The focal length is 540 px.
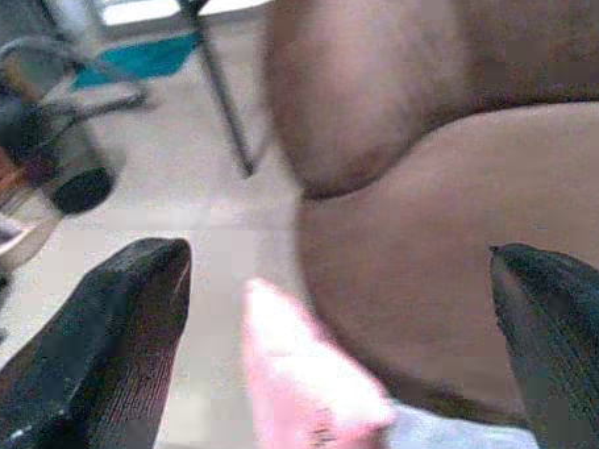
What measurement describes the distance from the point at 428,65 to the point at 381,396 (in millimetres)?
498

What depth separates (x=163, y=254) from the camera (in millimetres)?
92

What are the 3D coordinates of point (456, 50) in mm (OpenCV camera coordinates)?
(241, -266, 812)

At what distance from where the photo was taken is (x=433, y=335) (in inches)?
23.75

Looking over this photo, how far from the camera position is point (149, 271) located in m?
0.08

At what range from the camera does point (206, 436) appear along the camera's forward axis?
95.7cm

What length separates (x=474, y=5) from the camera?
77.5cm

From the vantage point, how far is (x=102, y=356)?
67mm

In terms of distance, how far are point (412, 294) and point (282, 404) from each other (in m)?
0.20

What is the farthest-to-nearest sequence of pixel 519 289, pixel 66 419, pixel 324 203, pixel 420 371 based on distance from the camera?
pixel 324 203 → pixel 420 371 → pixel 519 289 → pixel 66 419

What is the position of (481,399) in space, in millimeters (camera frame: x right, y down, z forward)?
(194, 186, 573)

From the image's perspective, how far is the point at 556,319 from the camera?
0.266 ft

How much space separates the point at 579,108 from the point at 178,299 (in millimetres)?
868

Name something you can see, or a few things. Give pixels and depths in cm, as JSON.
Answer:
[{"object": "pink pillow", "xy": [307, 402], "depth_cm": 61.7}]

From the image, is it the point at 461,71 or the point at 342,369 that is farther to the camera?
the point at 461,71

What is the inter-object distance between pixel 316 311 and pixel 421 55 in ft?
1.35

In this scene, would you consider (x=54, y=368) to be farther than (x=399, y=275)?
No

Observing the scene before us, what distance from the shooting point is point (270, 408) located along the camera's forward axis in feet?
2.23
